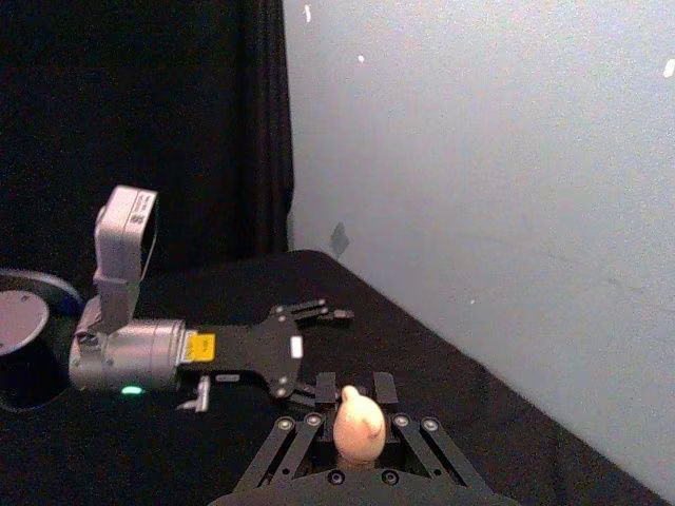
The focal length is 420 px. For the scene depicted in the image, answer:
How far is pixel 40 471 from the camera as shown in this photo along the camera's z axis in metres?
0.369

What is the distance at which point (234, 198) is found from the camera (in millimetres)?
944

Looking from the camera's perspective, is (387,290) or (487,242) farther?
(387,290)

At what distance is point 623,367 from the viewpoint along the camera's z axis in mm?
391

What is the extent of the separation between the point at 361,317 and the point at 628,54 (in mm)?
448

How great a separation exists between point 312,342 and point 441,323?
0.188 meters

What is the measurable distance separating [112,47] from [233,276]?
0.462m

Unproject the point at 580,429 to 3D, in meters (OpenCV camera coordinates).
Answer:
(0.263, 0.189, 0.440)

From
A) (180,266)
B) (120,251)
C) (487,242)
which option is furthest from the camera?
(180,266)

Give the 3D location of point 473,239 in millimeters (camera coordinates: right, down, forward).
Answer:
(174, -17, 524)

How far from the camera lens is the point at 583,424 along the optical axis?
436 mm

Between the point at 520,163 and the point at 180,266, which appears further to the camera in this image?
the point at 180,266

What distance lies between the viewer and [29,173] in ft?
2.397

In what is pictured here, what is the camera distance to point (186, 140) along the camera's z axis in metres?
0.847

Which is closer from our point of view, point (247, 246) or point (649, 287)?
point (649, 287)

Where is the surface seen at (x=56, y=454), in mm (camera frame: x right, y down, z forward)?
(-261, 189, 386)

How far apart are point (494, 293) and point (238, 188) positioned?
2.061 ft

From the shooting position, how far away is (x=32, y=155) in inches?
28.55

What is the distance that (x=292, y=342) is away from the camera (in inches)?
13.79

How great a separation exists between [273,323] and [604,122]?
1.129 ft

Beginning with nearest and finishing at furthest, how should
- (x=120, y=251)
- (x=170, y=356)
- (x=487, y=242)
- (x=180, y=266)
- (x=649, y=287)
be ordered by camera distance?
(x=120, y=251) < (x=170, y=356) < (x=649, y=287) < (x=487, y=242) < (x=180, y=266)

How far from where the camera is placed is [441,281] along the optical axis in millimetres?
588

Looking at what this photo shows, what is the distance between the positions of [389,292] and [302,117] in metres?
0.411
